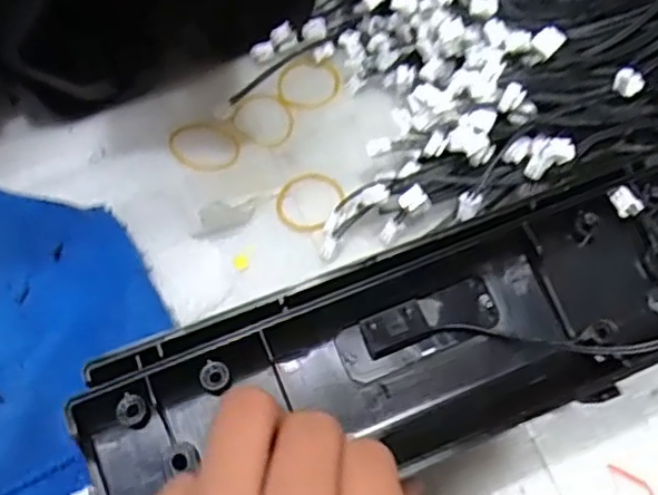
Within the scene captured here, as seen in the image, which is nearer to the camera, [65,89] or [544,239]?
[544,239]

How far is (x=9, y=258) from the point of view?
307 mm

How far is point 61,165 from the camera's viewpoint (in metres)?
0.335

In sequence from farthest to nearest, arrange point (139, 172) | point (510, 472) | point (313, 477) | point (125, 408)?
point (139, 172) > point (510, 472) > point (125, 408) > point (313, 477)

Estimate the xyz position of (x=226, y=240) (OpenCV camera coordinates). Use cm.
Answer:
(-4.5, -0.3, 31.4)

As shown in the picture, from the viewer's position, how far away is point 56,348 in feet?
0.966

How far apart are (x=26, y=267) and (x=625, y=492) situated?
0.849 ft

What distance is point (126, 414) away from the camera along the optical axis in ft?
0.786

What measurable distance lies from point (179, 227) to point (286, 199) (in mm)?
49

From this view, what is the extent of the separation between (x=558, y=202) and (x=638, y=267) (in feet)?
0.127

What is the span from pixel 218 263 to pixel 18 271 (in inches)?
3.37

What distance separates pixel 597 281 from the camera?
271 millimetres

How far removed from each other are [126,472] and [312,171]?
155 millimetres

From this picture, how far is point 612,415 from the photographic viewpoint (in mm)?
278

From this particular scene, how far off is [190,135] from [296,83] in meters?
0.058

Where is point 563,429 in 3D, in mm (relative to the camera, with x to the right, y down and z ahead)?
(92, 71, 275)

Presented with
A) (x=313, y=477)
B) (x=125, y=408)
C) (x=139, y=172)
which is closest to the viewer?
(x=313, y=477)

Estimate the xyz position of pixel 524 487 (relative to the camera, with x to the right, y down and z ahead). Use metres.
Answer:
(0.074, 0.091, 0.267)

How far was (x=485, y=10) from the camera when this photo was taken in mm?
299

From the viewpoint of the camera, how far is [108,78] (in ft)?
1.088

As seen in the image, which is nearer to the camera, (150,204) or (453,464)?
(453,464)

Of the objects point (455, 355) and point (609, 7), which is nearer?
point (455, 355)

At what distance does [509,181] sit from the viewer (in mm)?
296
